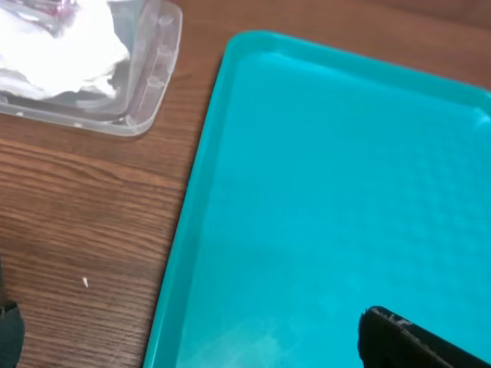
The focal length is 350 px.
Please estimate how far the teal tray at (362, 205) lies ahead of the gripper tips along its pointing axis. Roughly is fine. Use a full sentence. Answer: Looking down the gripper's axis, the fingertips are behind the teal tray at (362, 205) by 0.16 m.
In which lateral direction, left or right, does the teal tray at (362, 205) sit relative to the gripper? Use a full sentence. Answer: The teal tray at (362, 205) lies to the gripper's right.
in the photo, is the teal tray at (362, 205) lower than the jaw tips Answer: No.
